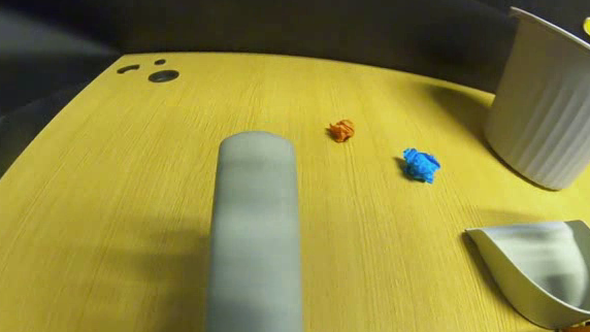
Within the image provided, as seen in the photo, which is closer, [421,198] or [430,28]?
[421,198]

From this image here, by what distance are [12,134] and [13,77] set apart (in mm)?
137

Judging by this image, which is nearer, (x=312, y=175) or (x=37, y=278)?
(x=37, y=278)

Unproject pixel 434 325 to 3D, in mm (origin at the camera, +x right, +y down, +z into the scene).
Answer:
(124, 144, 231)

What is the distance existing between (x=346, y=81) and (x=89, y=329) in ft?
1.847

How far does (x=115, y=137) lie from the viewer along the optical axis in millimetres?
383

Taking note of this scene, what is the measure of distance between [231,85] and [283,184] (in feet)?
1.392

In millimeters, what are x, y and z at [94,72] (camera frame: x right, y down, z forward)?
(-419, -253, 600)

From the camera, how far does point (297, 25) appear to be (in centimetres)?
57.7

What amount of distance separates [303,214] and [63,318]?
242mm

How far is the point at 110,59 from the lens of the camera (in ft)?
1.992

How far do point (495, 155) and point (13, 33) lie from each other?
88.3 centimetres

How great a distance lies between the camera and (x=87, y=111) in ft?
1.424

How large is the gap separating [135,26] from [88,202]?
0.446m

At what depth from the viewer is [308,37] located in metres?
0.602

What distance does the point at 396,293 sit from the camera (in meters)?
0.254

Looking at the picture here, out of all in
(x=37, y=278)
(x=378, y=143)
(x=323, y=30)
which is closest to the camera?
(x=37, y=278)

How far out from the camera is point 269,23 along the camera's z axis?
1.875 ft

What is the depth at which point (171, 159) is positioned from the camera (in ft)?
1.169

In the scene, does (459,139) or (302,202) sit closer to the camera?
(302,202)

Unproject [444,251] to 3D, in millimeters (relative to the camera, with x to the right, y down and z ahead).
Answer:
(153, 89, 298)

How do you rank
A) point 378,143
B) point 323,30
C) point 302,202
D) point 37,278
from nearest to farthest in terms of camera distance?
point 37,278, point 302,202, point 378,143, point 323,30

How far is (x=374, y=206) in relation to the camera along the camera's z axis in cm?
33.6
